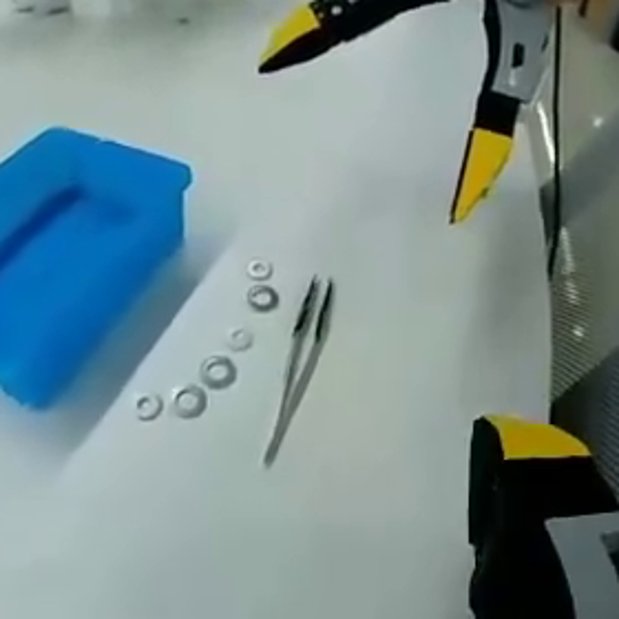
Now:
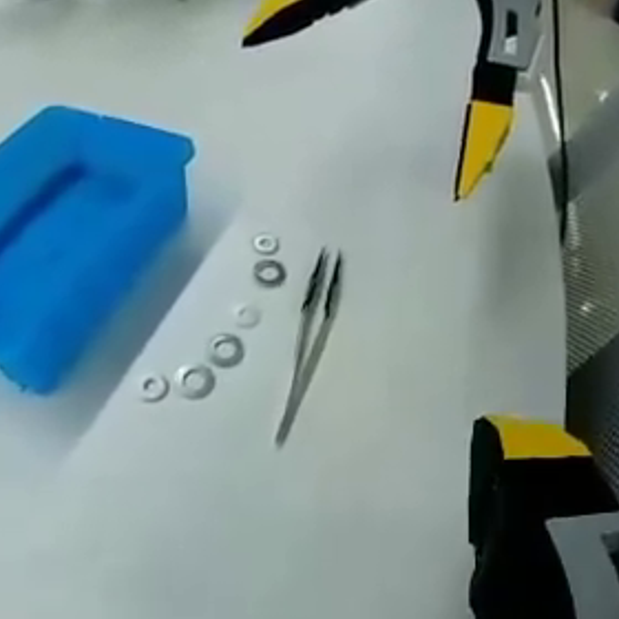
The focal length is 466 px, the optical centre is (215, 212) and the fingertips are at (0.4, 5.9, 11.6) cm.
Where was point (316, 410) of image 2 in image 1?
[306, 429]
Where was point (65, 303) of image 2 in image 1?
[63, 324]
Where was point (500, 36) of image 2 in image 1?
[506, 67]
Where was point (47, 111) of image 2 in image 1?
[48, 132]
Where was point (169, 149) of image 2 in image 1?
[167, 174]
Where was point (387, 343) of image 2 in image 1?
[377, 367]
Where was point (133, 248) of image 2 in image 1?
[130, 271]
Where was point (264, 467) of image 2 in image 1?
[254, 485]
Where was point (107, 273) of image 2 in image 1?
[104, 295]
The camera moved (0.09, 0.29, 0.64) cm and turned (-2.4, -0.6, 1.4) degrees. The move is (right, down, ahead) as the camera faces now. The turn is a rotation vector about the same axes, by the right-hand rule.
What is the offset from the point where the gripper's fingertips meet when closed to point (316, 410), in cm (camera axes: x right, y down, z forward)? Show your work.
In image 1: (306, 429)
Lens distortion: too large to triangulate
Estimated depth ≈ 20.4 cm
Right of the camera ≈ 4.8 cm
Down from the camera ≈ 9.4 cm
Offset = (right, down, depth) − fingertips = (4.8, 9.4, 20.4) − (0.4, 5.9, 11.6) = (4.4, 3.5, 8.8) cm
Is that point where the fingertips would close? no
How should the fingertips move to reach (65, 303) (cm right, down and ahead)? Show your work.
In image 1: (63, 324)
Lens distortion: small
With the camera's turn undone = (63, 324) rotated by (2.4, 0.6, -1.4) degrees = (72, 307)
Parallax in x = 72 − 65 = 7 px, too small to triangulate
Estimated depth ≈ 20.3 cm
Right of the camera ≈ -6.9 cm
Down from the camera ≈ 4.2 cm
Offset = (right, down, depth) − fingertips = (-6.9, 4.2, 20.3) − (0.4, 5.9, 11.6) = (-7.3, -1.7, 8.7) cm
Is that point where the fingertips would close? no
